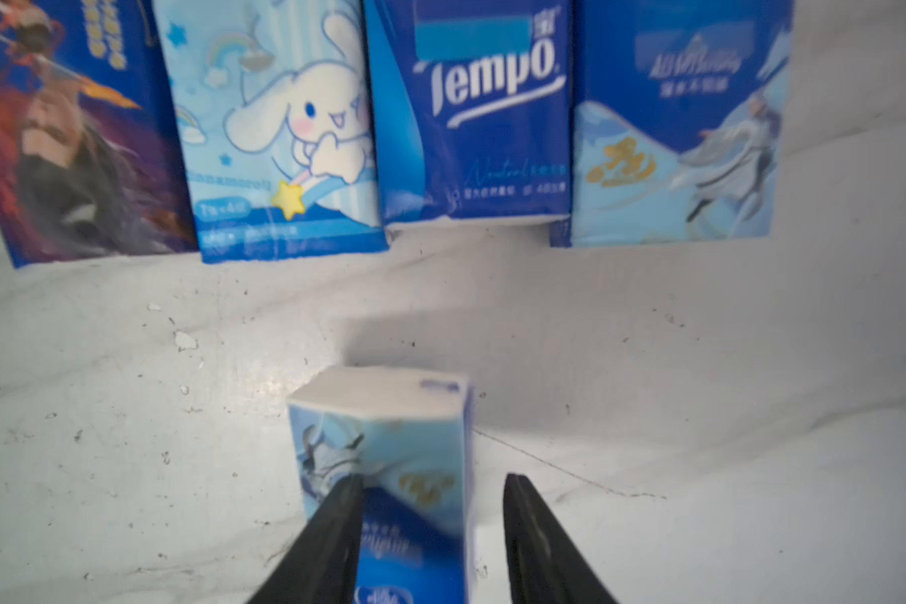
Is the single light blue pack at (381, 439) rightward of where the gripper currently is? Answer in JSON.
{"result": false}
